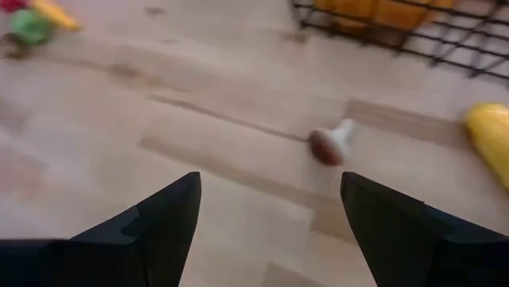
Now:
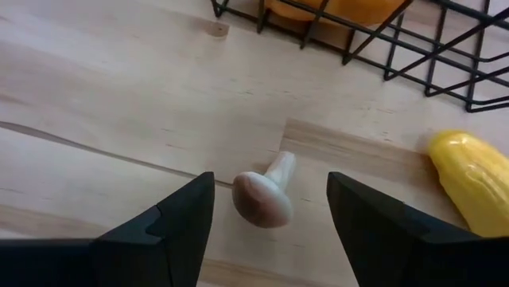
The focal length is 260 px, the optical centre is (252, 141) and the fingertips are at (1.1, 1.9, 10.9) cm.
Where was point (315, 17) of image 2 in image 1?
[367, 25]
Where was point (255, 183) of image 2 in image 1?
[323, 135]
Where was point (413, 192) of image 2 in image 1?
[451, 153]
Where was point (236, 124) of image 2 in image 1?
[311, 100]
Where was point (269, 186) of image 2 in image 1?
[332, 138]
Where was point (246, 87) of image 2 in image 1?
[320, 76]
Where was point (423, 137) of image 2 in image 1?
[463, 110]
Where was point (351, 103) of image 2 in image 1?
[401, 85]
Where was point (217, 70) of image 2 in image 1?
[299, 66]
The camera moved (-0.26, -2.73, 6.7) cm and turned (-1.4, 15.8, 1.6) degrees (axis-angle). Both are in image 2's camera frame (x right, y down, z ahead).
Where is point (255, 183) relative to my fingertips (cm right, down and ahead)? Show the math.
Match in image 1: (323, 135)
Lens distortion: small
Without the rotation = (323, 135) rotated by (1.4, -15.8, -1.6) degrees = (249, 128)
Parallax in y = 128 - 183 = -55 px
Pixels from centre = 128 - 141 = -13 px
Depth = (focal length * move down - pixels from centre * move ahead) / parallax = (260 * (-2.73) - (-13) * 6.7) / (-55) = (-709.8 - (-87.1)) / (-55) = -622.7 / (-55) = 11.3 cm
Right of the camera = (x - centre x) * depth / focal length = (255 - 252) * 11.3 / 260 = 0.1 cm
Down from the camera = (y - centre y) * depth / focal length = (183 - 141) * 11.3 / 260 = 1.8 cm
Offset = (right, down, depth) - fingertips = (0.1, 1.8, 11.3) - (1.1, 1.9, 10.9) = (-1.0, -0.1, 0.4) cm
Would closing now pinch that exact spot? yes
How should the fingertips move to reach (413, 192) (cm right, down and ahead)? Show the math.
Match in image 1: (451, 153)
Lens distortion: small
Without the rotation = (451, 153) rotated by (1.4, -15.8, -1.6) degrees = (355, 141)
Parallax in x = 355 - 413 = -58 px
Pixels from centre = 355 - 252 = 103 px
Depth = (focal length * move right - pixels from centre * move ahead) / parallax = (260 * (-0.26) - 103 * 6.7) / (-58) = (-67.6 - 690.1) / (-58) = -757.7 / (-58) = 13.1 cm
Right of the camera = (x - centre x) * depth / focal length = (413 - 252) * 13.1 / 260 = 8.1 cm
Down from the camera = (y - centre y) * depth / focal length = (192 - 141) * 13.1 / 260 = 2.6 cm
Offset = (right, down, depth) - fingertips = (8.1, 2.6, 13.1) - (1.1, 1.9, 10.9) = (7.0, 0.7, 2.2) cm
Would closing now pinch that exact spot? no
